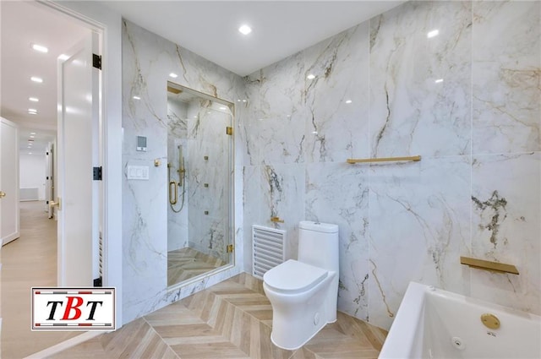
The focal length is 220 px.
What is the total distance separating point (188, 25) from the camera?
192 centimetres

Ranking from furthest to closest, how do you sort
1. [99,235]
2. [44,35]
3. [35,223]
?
[35,223] > [44,35] > [99,235]

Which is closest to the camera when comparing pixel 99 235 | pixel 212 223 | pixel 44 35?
pixel 99 235

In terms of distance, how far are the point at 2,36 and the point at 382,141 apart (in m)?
3.43

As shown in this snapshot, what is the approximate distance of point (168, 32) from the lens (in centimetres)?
201

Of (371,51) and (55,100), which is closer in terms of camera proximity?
(371,51)

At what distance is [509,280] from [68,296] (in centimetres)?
296

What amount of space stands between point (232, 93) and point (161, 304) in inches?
93.6

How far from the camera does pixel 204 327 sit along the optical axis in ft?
5.93

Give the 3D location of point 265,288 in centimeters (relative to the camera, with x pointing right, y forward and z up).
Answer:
(-3, 163, -79)

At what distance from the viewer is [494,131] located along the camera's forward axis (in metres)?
1.34

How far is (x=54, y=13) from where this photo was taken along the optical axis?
1.54 m

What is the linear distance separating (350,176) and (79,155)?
2.24 metres

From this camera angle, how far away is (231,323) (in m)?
1.86

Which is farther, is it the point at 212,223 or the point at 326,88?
the point at 212,223

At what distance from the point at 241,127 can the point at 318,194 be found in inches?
53.0

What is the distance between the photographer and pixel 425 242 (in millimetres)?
1590

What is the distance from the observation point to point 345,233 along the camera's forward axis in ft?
6.48

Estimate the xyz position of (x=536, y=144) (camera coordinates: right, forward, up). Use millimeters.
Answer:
(1471, 1240, 196)

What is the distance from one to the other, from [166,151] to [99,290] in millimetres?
1216

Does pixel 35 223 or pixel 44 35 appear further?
pixel 35 223

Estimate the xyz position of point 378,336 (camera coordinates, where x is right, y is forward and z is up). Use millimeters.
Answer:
(812, 1689, -1185)

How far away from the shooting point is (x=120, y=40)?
1782 millimetres
